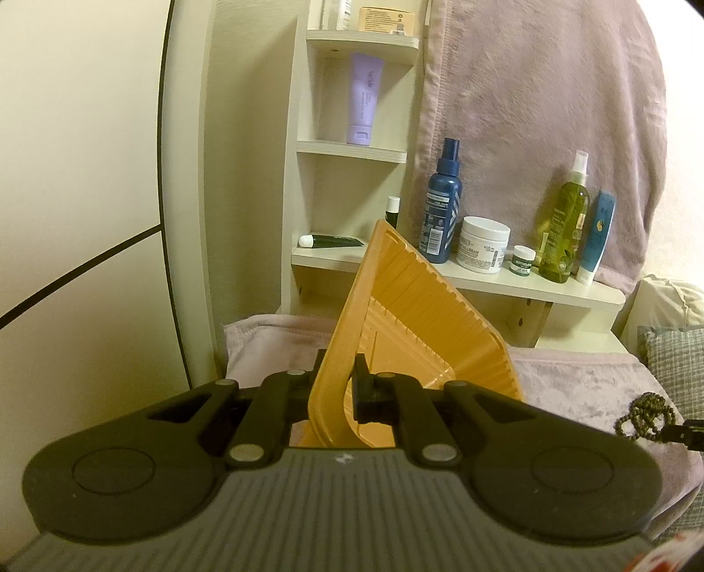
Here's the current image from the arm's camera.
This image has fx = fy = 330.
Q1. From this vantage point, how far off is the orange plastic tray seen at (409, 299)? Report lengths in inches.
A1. That's 12.9 inches.

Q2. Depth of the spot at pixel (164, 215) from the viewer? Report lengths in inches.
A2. 17.3 inches or so.

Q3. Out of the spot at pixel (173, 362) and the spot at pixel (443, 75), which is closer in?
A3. The spot at pixel (443, 75).

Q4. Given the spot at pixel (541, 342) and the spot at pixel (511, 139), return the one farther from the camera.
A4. The spot at pixel (541, 342) is the farther one.

